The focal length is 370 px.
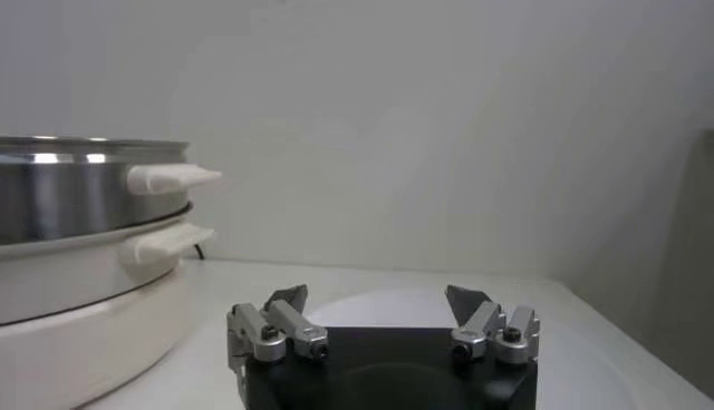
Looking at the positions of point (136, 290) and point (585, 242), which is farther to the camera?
point (585, 242)

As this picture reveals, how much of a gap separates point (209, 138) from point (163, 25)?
20.5 cm

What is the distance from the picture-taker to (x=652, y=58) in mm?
607

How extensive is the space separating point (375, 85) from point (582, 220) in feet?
1.471

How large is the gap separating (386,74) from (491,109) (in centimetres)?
19.2

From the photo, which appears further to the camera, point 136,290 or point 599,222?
point 599,222

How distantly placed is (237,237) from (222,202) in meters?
0.072

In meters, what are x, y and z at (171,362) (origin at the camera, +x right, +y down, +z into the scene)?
(-0.197, 0.162, 0.376)

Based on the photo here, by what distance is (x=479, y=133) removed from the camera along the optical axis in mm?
639

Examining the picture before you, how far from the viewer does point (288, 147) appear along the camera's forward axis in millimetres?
657

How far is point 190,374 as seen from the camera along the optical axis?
0.359 metres

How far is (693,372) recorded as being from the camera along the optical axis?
705 millimetres

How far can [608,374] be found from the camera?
0.337 metres

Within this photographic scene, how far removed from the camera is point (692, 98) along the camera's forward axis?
61.8 centimetres

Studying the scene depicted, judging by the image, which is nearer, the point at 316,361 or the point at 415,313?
the point at 316,361

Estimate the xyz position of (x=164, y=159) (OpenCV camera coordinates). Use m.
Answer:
(-0.185, -0.044, 0.342)

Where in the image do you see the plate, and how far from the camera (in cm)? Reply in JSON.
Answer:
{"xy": [379, 306], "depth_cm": 46.9}

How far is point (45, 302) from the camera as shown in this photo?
275 mm

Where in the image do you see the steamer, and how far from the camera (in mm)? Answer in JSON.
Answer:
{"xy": [66, 211], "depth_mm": 269}
